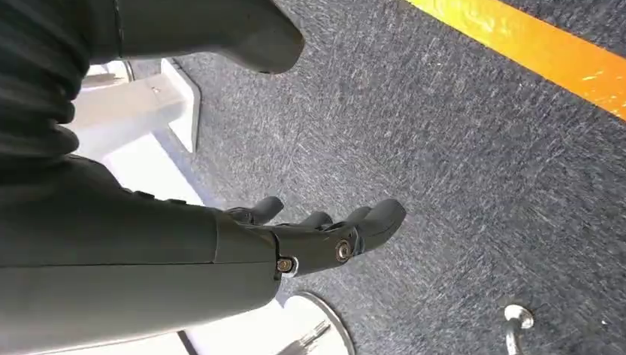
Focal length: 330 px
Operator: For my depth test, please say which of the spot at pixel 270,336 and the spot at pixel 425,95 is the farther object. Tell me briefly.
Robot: It's the spot at pixel 270,336.
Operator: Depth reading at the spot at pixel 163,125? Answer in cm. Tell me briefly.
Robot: About 117.7 centimeters.
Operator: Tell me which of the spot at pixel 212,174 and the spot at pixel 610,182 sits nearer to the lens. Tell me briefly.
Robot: The spot at pixel 610,182 sits closer.
